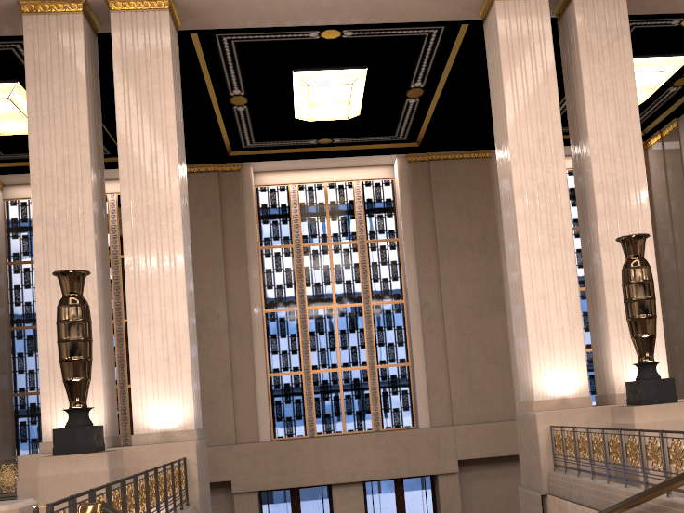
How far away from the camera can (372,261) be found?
1747cm

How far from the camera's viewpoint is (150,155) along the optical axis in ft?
33.2

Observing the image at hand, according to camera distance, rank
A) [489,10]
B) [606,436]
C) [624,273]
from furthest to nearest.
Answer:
[489,10], [624,273], [606,436]

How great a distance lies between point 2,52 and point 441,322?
362 inches

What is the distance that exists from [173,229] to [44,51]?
2635mm

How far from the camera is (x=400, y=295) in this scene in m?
17.4

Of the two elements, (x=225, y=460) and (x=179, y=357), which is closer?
(x=179, y=357)

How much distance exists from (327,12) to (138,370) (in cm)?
522

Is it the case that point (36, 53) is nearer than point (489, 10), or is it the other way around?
point (36, 53)

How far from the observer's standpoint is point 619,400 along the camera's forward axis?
9.74 meters

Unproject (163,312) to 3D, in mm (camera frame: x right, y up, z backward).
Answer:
(-2099, -671, -9754)

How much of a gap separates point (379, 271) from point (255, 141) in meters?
3.71

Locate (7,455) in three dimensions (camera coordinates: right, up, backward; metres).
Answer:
(-6.51, -3.90, -16.08)

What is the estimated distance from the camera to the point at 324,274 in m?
17.4

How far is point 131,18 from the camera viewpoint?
34.2 feet

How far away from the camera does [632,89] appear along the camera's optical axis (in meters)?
10.5

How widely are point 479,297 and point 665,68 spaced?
5.65 meters

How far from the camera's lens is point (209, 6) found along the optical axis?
1076 centimetres

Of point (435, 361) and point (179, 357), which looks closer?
point (179, 357)

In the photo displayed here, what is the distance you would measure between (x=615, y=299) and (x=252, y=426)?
8489 millimetres

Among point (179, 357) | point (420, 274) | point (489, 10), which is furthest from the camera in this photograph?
point (420, 274)

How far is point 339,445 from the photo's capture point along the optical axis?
15.7 meters

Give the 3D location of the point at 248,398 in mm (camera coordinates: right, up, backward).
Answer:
(-1856, -2819, -16214)
